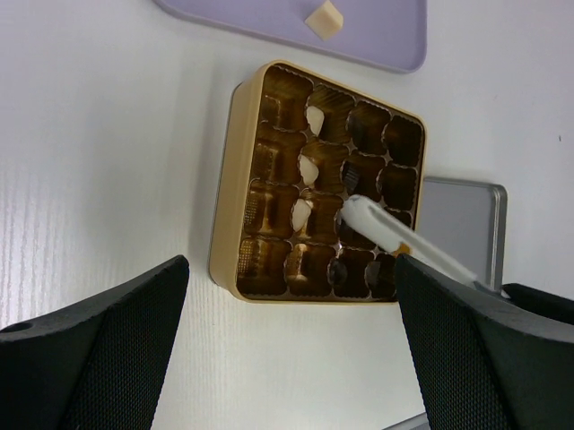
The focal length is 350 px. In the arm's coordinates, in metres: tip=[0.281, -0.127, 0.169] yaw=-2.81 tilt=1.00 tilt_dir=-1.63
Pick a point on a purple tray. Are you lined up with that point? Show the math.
Purple tray: pixel (383, 33)
Going straight down, the gripper lands at: (193, 242)
Offset right in the picture ≈ 0.202 m
Offset up in the picture ≈ 0.218 m
Picture right, in the arm's axes = (cos(yaw), sin(yaw)) = (cos(-2.81), sin(-2.81)) = (-0.946, -0.326)
Picture up, in the arm's axes = (-sin(yaw), cos(yaw)) = (0.326, -0.946)
Move = offset right × picture right + offset up × picture up = 0.202 × (-0.946, -0.326) + 0.218 × (0.326, -0.946) = (-0.120, -0.272) m
Goal = tip + move = (0.281, -0.127) + (-0.120, -0.272) = (0.161, -0.399) m
Length of the move = √((-0.120)² + (-0.272)²) = 0.297 m
Lined up (within 0.02 m)? 0.297 ≥ 0.02, so no
